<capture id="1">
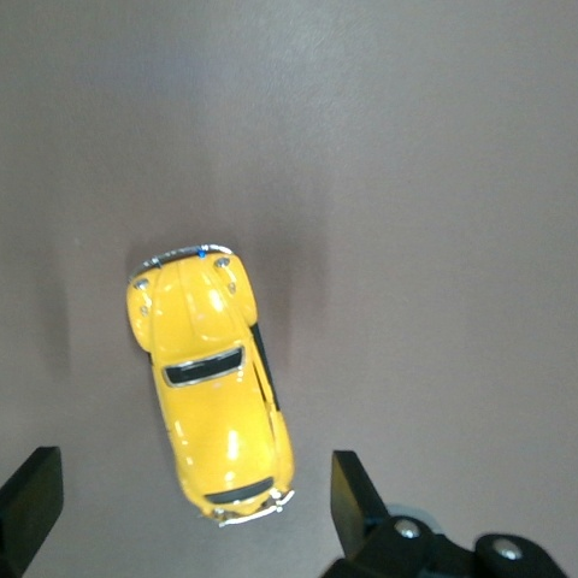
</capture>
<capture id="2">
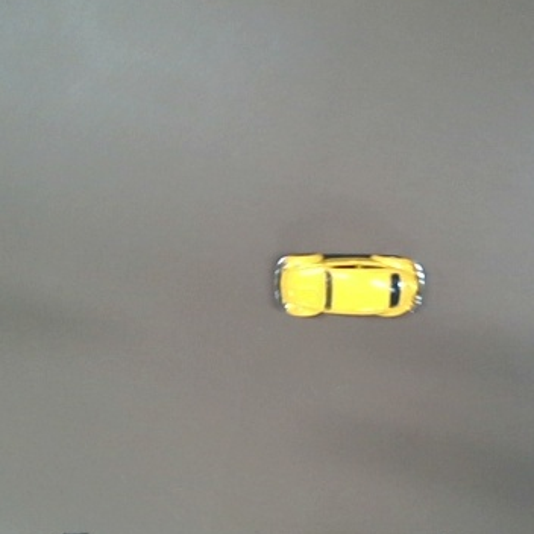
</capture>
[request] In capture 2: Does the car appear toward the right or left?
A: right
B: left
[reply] A
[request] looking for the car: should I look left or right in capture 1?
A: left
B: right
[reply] A
